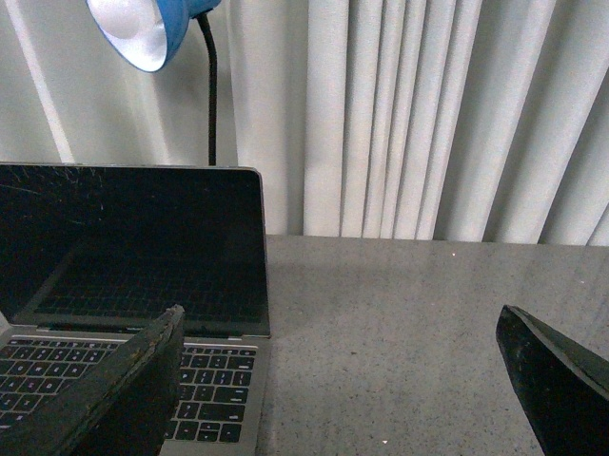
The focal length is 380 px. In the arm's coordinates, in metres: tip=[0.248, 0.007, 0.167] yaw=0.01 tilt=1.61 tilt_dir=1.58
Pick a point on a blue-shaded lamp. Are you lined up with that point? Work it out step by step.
Blue-shaded lamp: at (156, 28)
Where the gripper would land, going straight down: below the image
Offset right in the image ≈ -0.147 m
Offset up in the image ≈ 0.324 m
Image right, in the arm's axes = (cos(yaw), sin(yaw)) = (cos(0.01), sin(0.01)) = (1.000, 0.010)
Image up, in the arm's axes = (-sin(yaw), cos(yaw)) = (-0.010, 1.000)
Move = offset right · image right + offset up · image up = -0.147 · (1.000, 0.010) + 0.324 · (-0.010, 1.000) = (-0.150, 0.323) m
New position = tip + move = (0.248, 0.007) + (-0.150, 0.323) = (0.098, 0.330) m
Distance to move = √((-0.150)² + 0.323²) = 0.356 m
Lined up (within 0.02 m)? 0.356 ≥ 0.02, so no
